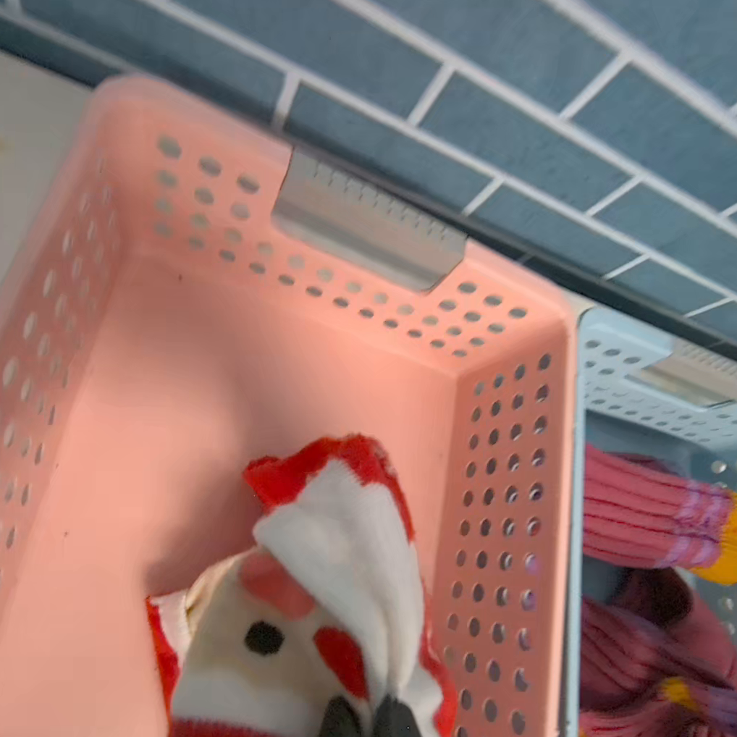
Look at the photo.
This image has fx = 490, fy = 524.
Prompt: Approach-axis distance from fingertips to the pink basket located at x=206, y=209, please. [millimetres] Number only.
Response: 158

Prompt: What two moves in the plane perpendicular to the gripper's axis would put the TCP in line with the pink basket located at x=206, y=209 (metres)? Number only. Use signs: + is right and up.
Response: -0.06, 0.07

